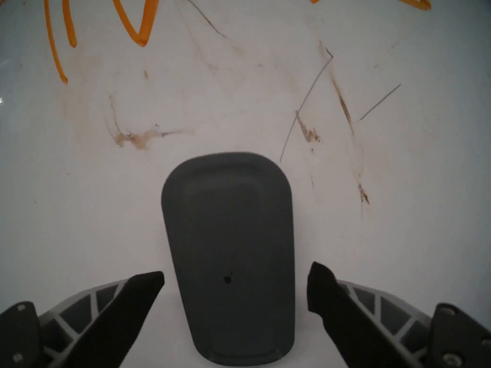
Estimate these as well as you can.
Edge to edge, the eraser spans 59 millimeters.
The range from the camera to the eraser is 108 millimeters.
